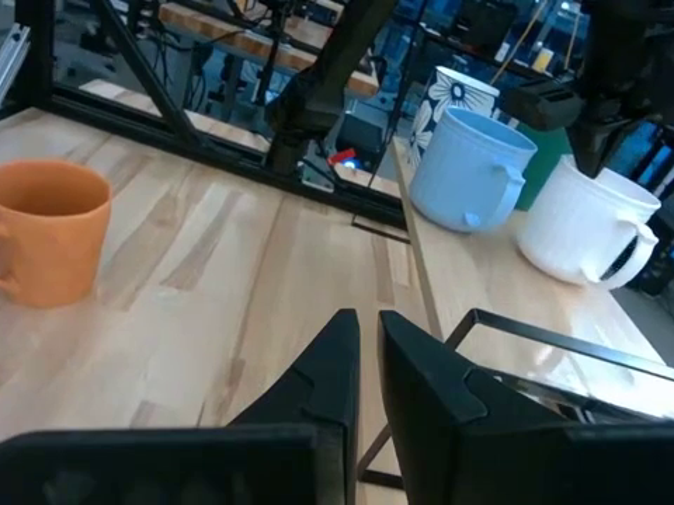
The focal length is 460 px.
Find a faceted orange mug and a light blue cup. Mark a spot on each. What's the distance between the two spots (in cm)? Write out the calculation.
Faceted orange mug: pixel (45, 195), depth ~ 37.5 cm
Light blue cup: pixel (469, 181), depth ~ 37.2 cm
Offset across the image ~ 35.0 cm
Depth offset = 37.5 - 37.2 = 0.3 cm
Total distance = sqrt(offset across the image**2 + depth offset**2) = sqrt(35.0**2 + 0.3**2) = 35.0 cm
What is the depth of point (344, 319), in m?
0.099
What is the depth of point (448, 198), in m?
0.386
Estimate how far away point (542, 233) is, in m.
0.398
